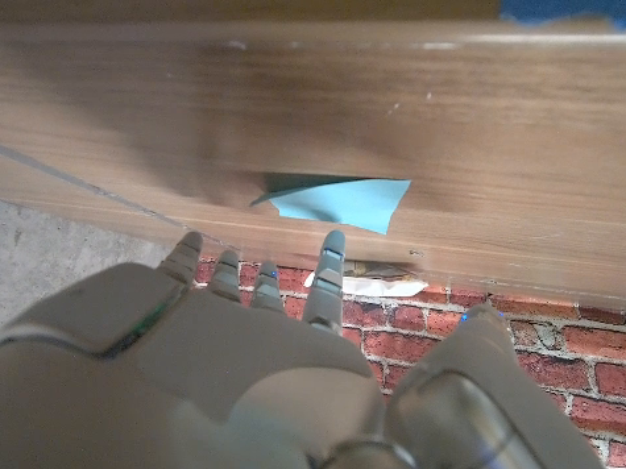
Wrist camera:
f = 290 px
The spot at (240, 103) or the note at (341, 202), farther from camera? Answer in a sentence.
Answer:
That's the note at (341, 202).
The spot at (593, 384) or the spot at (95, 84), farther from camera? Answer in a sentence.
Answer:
That's the spot at (593, 384).
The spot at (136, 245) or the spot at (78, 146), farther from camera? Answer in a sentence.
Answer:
That's the spot at (136, 245).
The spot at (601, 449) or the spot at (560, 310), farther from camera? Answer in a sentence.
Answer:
That's the spot at (560, 310).
